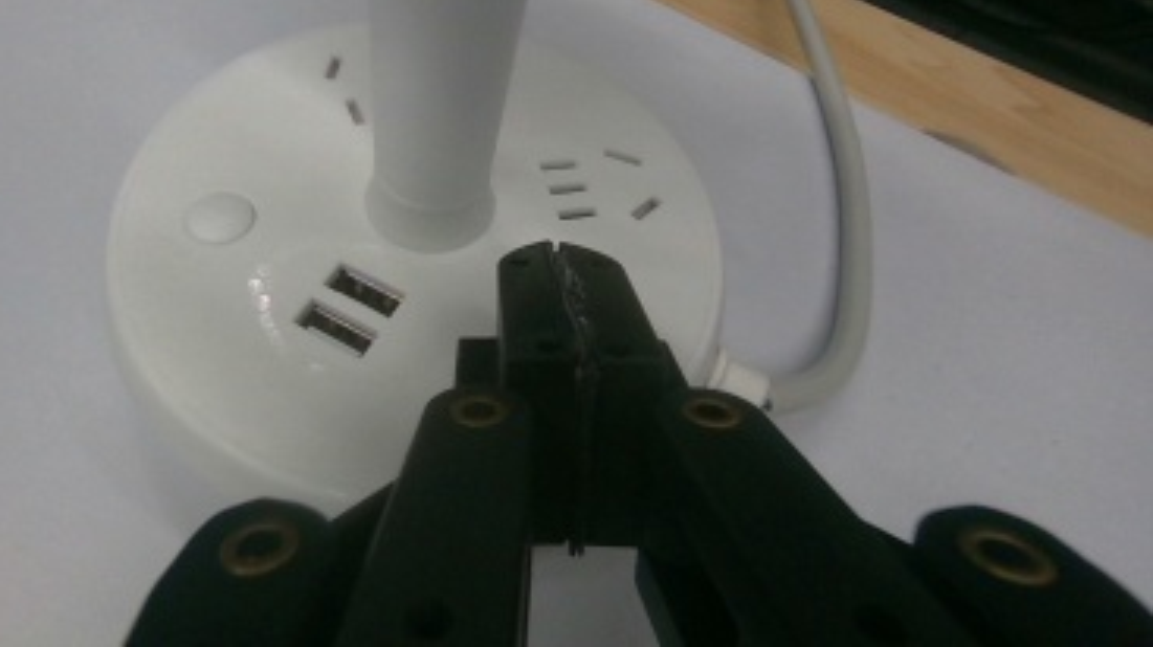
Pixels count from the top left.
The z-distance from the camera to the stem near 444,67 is 9.5 cm.
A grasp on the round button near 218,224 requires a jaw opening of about 1.1 cm.
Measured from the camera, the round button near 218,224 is 12.3 cm away.
